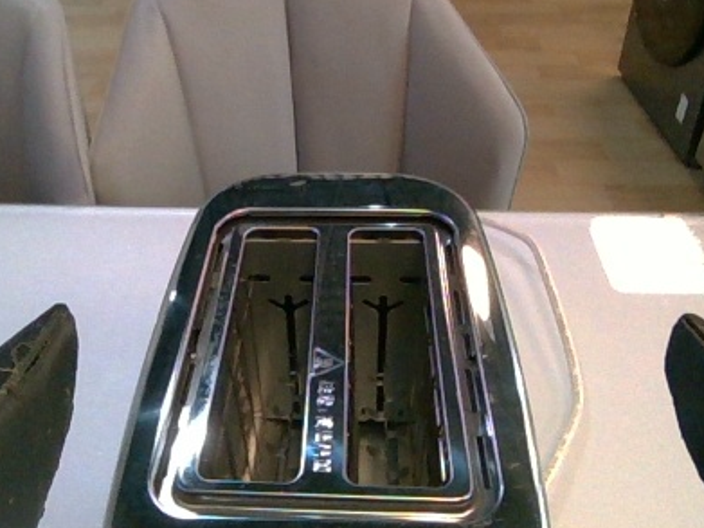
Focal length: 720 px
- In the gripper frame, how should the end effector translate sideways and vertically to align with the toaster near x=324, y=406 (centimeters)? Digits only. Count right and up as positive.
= [-0.3, -14.0]
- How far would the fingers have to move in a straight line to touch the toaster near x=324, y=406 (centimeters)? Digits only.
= 17.9
